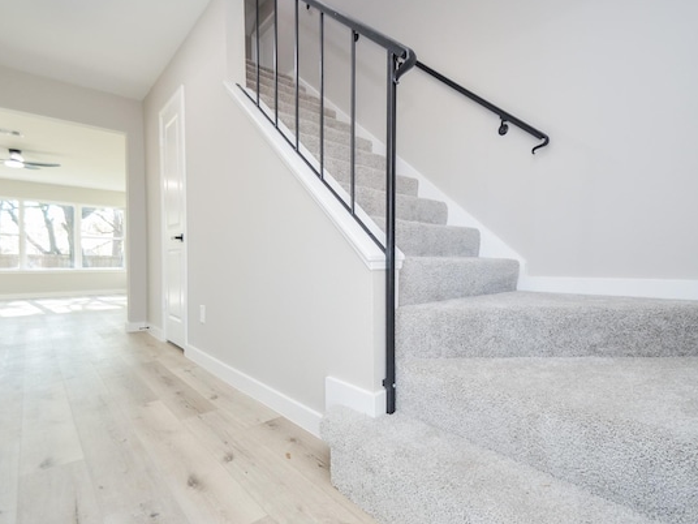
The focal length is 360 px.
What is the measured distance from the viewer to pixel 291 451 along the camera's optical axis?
1346 millimetres

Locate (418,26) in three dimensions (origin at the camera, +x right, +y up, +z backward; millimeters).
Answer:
(461, 1542, -2292)

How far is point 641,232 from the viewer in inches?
59.1

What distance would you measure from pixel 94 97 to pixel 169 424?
11.4 feet

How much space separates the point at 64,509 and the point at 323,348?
2.87 ft

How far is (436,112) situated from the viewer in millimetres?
2229

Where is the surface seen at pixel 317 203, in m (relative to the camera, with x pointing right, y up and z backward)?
(-0.12, 0.23, -1.42)

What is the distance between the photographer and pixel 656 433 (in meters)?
0.70

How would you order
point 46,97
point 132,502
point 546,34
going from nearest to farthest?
point 132,502 → point 546,34 → point 46,97

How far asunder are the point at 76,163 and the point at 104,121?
3.57m

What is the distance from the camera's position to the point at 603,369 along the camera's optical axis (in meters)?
1.08

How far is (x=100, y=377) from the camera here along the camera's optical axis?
7.32 ft

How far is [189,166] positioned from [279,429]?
2.06 m

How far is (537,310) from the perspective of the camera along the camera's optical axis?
4.08ft

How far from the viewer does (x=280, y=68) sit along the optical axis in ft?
12.7

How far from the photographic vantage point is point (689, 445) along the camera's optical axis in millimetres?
662

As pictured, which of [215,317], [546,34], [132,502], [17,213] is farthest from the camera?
[17,213]

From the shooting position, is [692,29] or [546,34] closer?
[692,29]

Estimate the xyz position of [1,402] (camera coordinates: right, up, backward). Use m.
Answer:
(-1.73, -0.70, -1.86)

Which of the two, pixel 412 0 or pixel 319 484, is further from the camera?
pixel 412 0

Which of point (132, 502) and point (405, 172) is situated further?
point (405, 172)

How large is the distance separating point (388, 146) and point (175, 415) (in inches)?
59.6

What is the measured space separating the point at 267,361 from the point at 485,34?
6.99 feet
